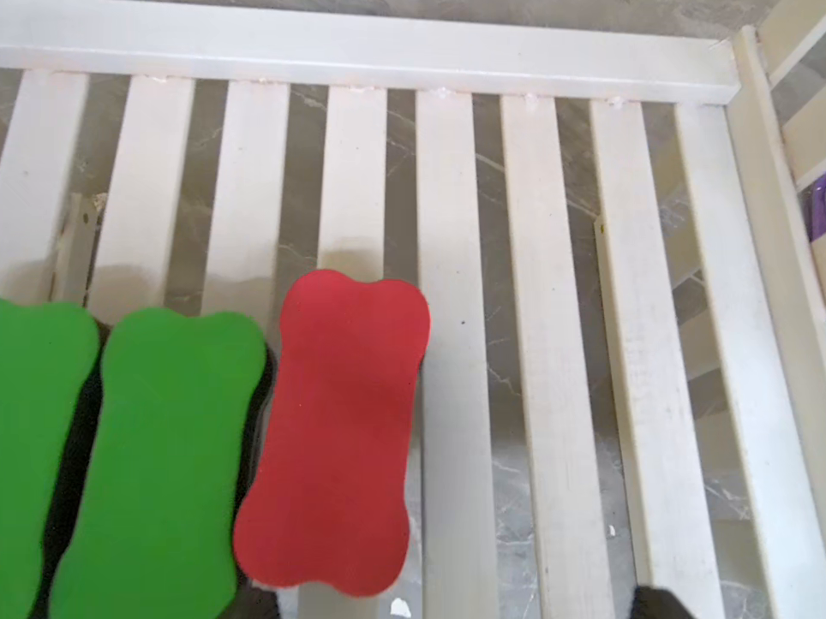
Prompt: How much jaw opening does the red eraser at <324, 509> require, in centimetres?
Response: 3.3 centimetres

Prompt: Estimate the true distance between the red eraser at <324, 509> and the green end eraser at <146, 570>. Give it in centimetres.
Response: 3.8 centimetres

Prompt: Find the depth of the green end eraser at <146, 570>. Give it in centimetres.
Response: 12.1 centimetres

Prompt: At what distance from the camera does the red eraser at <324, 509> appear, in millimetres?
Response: 127 millimetres

